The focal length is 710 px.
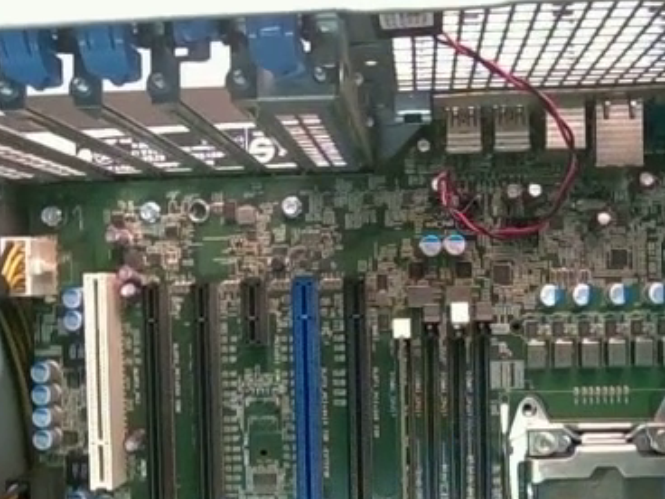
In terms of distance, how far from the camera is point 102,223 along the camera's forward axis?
0.304m

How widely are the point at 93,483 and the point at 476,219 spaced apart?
0.185m

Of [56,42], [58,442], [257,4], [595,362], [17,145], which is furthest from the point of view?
[58,442]

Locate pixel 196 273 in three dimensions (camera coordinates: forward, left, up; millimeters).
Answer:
(298, 56, -10)

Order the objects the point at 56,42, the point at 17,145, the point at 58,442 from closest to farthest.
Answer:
the point at 56,42 < the point at 17,145 < the point at 58,442

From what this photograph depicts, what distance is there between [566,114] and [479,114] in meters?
0.032

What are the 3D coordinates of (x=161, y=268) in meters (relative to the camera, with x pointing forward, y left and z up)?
(0.300, 0.070, -0.008)

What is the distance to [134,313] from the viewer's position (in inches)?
11.80

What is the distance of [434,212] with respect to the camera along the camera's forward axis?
28.8cm

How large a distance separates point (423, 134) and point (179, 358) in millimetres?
135

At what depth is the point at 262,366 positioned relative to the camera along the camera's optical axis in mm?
292

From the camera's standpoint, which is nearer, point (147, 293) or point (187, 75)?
point (187, 75)

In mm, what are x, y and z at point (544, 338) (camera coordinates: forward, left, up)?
(278, -85, -36)

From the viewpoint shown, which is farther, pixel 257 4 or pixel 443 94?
pixel 443 94

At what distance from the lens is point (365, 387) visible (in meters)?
0.281

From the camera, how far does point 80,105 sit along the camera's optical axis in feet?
0.635

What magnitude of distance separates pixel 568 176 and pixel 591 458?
0.111 m

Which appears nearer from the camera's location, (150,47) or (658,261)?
(150,47)

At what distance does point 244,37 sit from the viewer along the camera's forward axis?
18.0 cm

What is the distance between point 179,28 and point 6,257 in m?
0.140

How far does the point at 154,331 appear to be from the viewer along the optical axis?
0.290 metres

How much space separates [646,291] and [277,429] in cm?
15.7

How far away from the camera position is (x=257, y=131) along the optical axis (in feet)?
0.719
